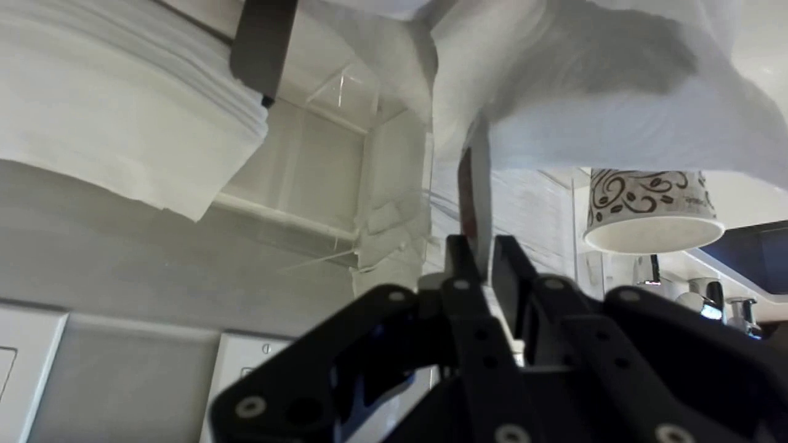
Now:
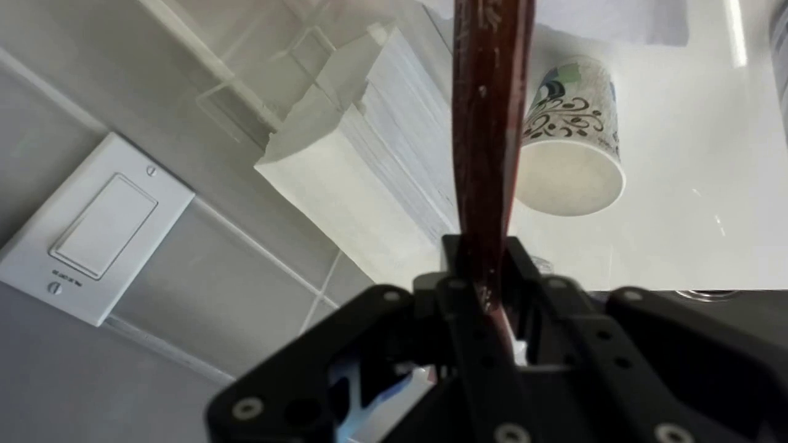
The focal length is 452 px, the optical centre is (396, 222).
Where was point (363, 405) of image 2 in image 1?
on the gripper
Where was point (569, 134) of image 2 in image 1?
[653, 206]
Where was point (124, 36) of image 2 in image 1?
[195, 240]
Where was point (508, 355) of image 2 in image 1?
on the gripper
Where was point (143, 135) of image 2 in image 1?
[247, 319]
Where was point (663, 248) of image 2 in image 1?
[759, 197]
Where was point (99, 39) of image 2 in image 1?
[179, 257]
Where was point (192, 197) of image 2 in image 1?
hidden
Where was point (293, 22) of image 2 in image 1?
[323, 129]
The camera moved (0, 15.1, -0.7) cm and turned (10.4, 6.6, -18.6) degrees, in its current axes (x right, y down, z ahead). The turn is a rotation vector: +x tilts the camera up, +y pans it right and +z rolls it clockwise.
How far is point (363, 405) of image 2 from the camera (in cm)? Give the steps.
In image 1: it moves with the camera, so can't triangulate
Estimated depth ≈ 10.8 cm
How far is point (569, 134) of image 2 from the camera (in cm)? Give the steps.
In image 1: (653, 206)
Lens distortion: small
Without the rotation = (653, 206) rotated by (-10.4, -6.6, 18.6) degrees = (573, 358)
Disparity in y = 358 - 134 = 224 px
Pixels from centre = 358 - 222 = 136 px
Depth = (focal length * move down - pixels from centre * move ahead) / disparity = (452 * 15.1 - 136 * (-0.7)) / 224 = (6825.2 - (-95.2)) / 224 = 6920.4 / 224 = 30.9 cm
